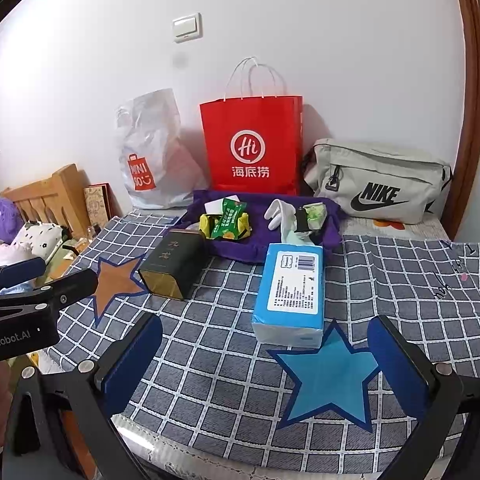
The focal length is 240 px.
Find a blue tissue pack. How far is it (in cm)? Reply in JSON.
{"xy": [287, 316], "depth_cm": 28.5}
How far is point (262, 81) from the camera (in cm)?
52.9
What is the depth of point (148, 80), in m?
0.557
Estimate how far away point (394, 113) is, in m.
0.503
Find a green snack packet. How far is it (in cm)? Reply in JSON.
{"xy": [226, 229], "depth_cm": 47.4}
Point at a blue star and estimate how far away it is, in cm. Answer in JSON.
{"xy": [331, 376], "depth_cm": 26.5}
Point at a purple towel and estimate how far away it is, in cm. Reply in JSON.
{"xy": [250, 249], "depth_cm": 42.5}
